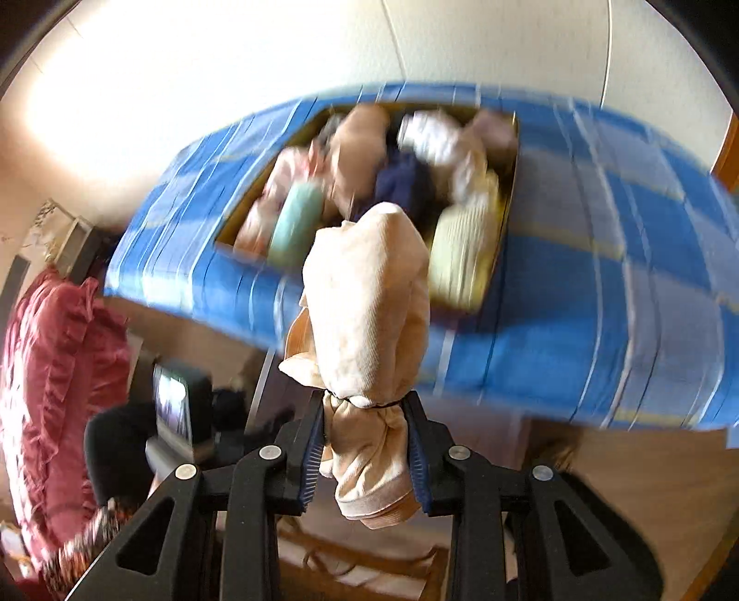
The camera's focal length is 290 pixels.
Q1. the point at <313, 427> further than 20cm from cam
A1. Nope

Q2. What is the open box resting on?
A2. A blue checked cloth

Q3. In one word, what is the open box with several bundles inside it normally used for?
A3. Storage

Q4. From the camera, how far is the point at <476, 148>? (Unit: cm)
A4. About 20.9cm

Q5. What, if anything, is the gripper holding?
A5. It is holding a peach-coloured rolled cloth with a dark band tied around it.

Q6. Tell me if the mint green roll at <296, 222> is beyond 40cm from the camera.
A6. Nope

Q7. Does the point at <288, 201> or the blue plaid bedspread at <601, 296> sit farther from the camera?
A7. The point at <288, 201>

